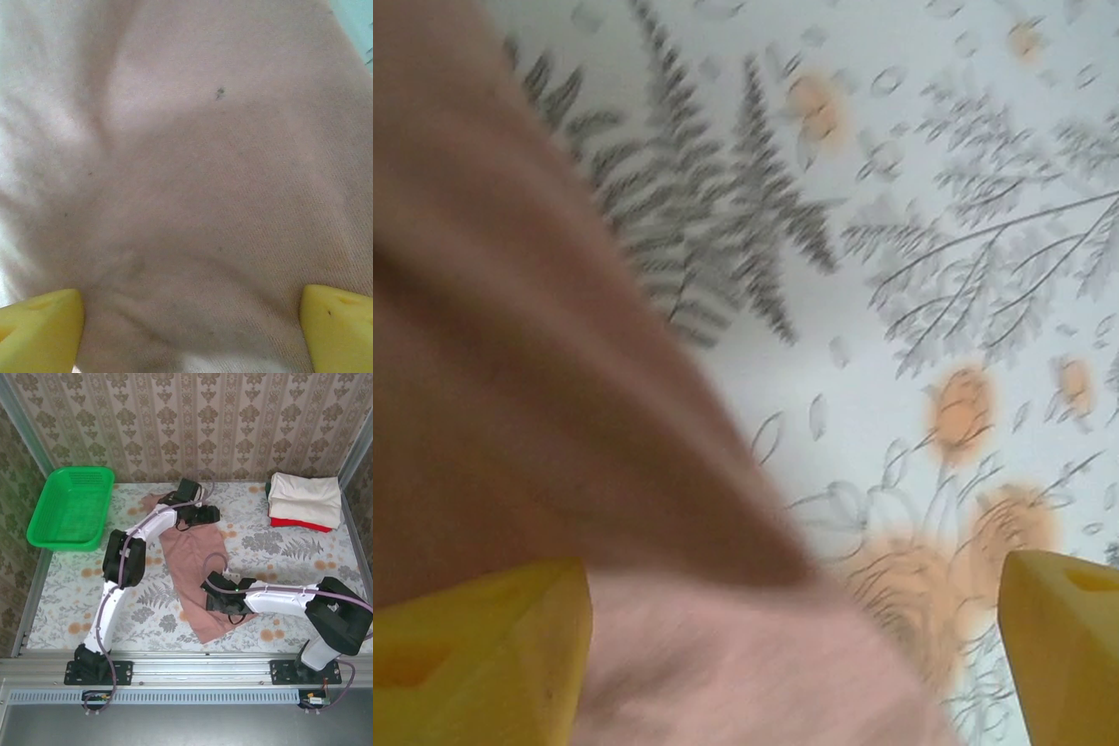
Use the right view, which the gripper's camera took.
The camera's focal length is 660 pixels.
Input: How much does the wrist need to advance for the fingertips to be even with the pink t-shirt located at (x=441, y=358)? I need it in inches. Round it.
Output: 1 inch.
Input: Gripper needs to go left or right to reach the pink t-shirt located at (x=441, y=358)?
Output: Left.
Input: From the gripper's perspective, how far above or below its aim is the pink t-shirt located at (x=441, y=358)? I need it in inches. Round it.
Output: 1 inch up.
